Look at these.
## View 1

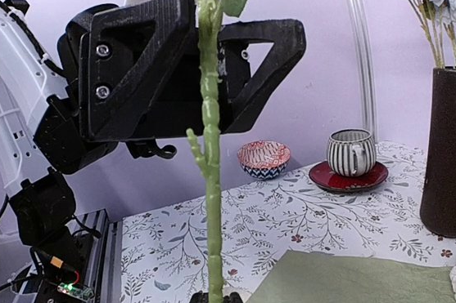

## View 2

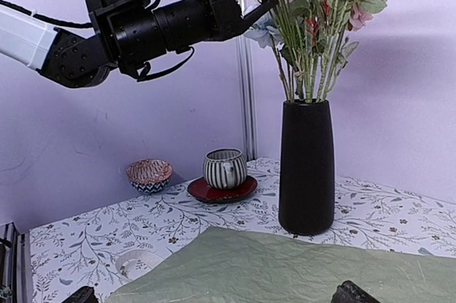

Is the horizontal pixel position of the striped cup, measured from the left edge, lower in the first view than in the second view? No
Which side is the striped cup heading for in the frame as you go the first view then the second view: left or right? Left
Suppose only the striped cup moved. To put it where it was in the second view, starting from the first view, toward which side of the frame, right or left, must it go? Left
